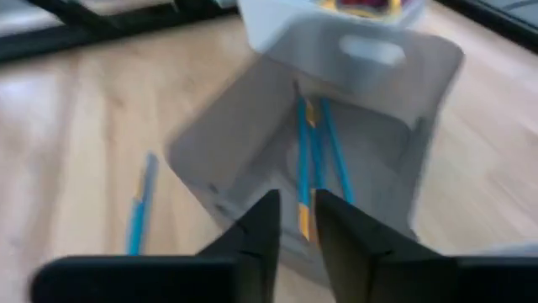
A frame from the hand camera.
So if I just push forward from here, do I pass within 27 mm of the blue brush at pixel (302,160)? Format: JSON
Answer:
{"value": false}
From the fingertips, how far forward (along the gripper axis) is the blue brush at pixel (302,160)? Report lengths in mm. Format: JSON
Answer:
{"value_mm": 133}
